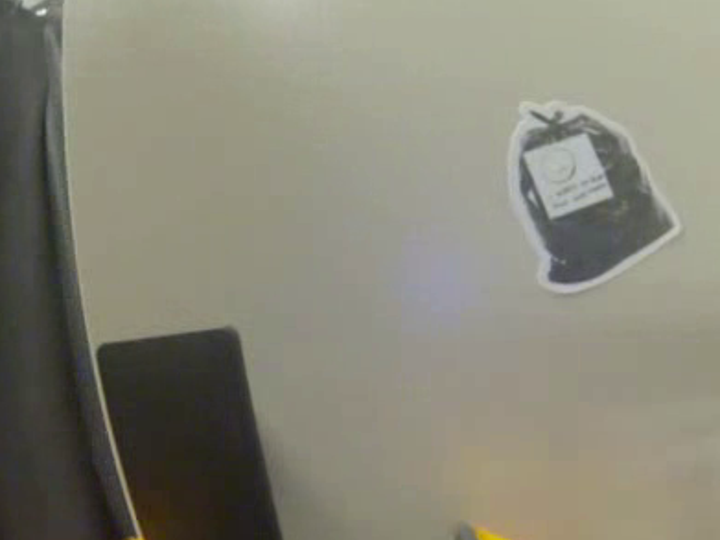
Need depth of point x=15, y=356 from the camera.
62.5 centimetres
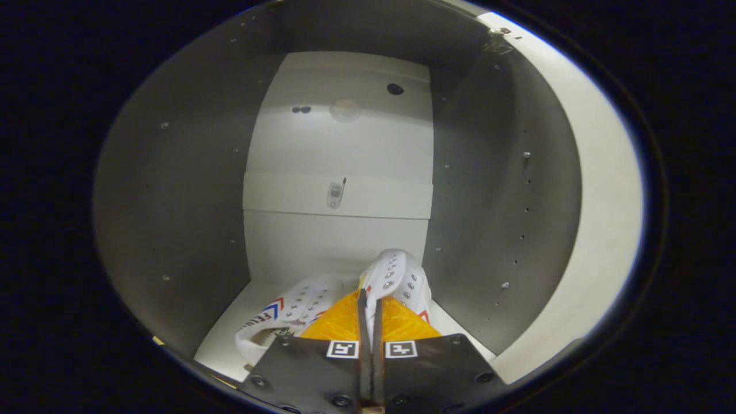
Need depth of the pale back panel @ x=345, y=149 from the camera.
29.7 centimetres
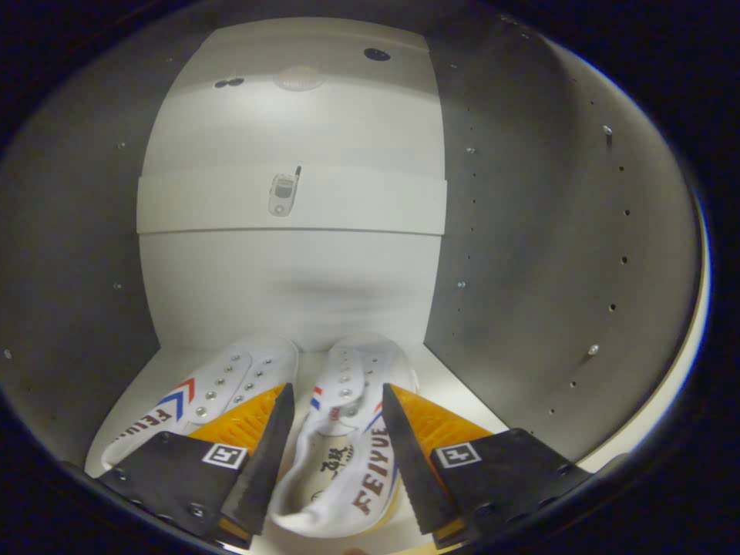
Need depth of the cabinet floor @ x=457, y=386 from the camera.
22.1 centimetres
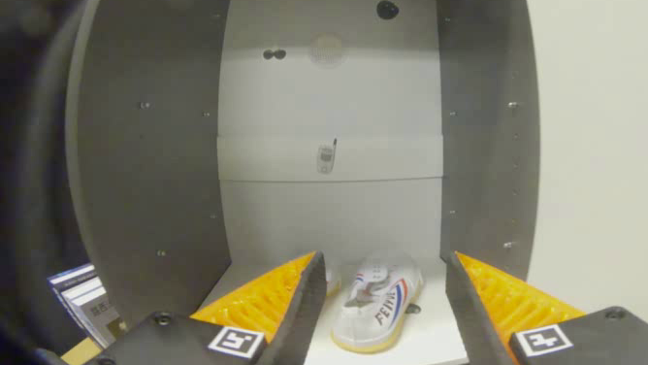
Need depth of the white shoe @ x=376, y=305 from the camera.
30.2 centimetres
